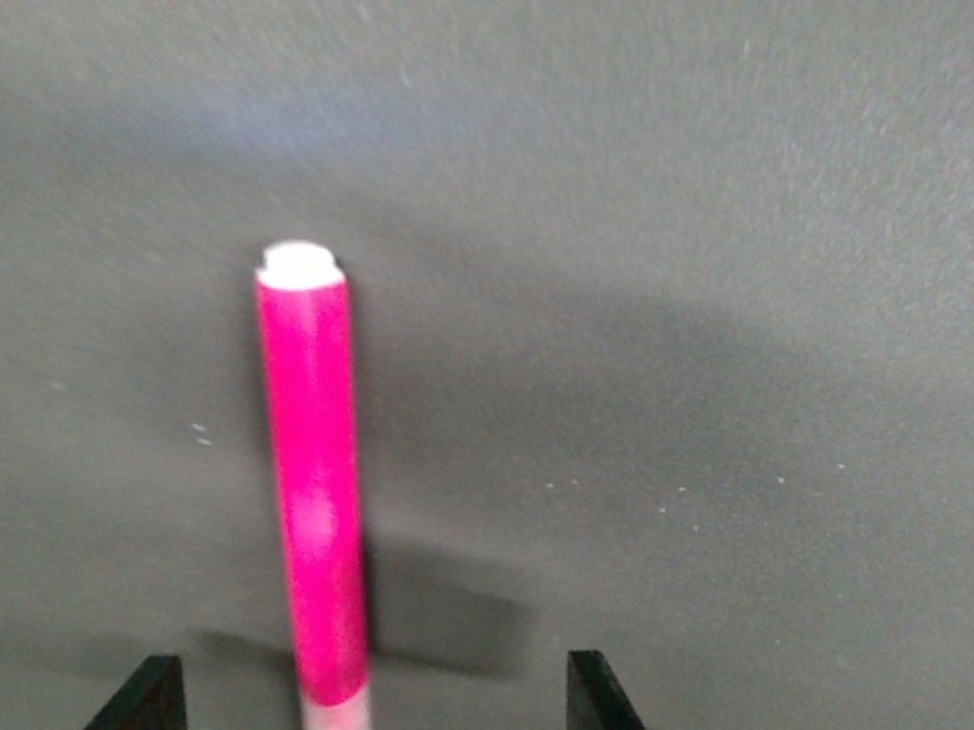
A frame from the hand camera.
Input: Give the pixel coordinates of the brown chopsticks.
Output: The camera can't see the brown chopsticks from here.
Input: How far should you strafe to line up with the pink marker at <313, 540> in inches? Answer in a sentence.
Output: The lateral move that lines the hand up with the pink marker at <313, 540> is 0.5 inches left.
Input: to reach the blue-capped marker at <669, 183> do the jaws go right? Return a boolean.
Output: The camera can't see the blue-capped marker from here.
